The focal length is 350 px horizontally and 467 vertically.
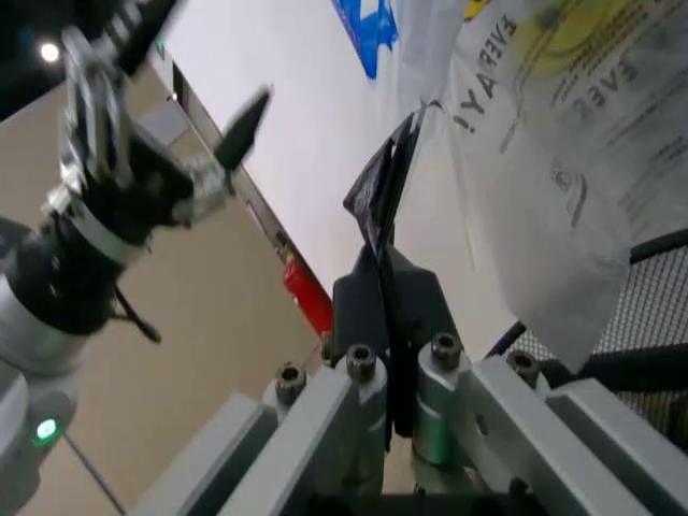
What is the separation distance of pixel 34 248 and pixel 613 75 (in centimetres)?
44.4

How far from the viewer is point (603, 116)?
11.37 inches

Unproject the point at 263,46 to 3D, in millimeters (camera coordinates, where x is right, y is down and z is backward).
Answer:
(-144, -305, -658)

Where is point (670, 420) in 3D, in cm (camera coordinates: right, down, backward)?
(39.0, 14.1, -40.6)

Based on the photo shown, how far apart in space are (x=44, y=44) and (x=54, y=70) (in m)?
0.188

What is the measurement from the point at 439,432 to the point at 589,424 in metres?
0.034

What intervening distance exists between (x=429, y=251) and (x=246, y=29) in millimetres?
469

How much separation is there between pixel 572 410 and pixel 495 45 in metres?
0.315

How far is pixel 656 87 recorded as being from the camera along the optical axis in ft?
0.889

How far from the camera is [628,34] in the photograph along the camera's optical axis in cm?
26.9

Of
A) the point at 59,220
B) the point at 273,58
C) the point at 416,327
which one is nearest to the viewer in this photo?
the point at 416,327

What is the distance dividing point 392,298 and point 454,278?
0.502 m

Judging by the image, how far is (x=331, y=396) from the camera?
0.244ft

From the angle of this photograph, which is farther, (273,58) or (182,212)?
(273,58)

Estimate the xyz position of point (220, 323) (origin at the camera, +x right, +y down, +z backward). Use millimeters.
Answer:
(-701, 274, -2055)

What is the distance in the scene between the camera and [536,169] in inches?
13.21

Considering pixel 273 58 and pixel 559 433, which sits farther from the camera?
pixel 273 58

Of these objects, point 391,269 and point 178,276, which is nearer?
point 391,269

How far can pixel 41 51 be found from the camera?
348.7 cm

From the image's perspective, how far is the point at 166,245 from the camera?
79.51 inches

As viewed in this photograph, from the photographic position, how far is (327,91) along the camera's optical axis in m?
0.599

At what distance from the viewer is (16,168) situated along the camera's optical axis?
1.848m

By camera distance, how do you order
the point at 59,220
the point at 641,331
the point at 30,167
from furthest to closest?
the point at 30,167, the point at 641,331, the point at 59,220
